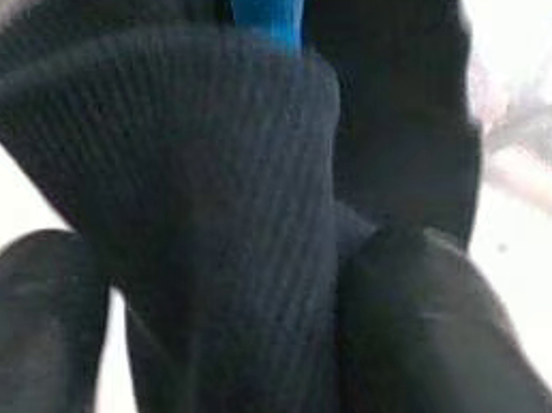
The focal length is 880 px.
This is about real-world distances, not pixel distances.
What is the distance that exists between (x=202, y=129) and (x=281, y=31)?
0.016 m

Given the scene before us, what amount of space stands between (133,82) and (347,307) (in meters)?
0.030

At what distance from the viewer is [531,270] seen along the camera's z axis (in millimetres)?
948

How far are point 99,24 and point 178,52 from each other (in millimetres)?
15

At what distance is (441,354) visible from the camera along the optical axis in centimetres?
7.5

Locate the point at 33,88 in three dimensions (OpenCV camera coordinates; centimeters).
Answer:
(-2.4, -1.2, 8.3)

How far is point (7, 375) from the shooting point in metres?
0.071

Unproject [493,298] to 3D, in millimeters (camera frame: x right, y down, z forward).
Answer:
(20, 9, 85)

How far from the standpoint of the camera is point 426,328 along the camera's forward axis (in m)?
0.078

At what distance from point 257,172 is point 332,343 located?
0.019 metres

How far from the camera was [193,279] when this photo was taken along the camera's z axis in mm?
85

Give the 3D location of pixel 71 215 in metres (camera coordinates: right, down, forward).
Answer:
(-0.022, 0.001, 0.090)

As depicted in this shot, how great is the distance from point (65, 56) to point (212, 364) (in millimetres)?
33

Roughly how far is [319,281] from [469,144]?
49mm

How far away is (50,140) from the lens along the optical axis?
0.085 meters

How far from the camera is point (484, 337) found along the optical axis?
0.076 metres

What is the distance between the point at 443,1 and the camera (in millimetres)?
111

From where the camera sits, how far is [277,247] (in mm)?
81

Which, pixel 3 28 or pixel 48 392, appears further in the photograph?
pixel 3 28
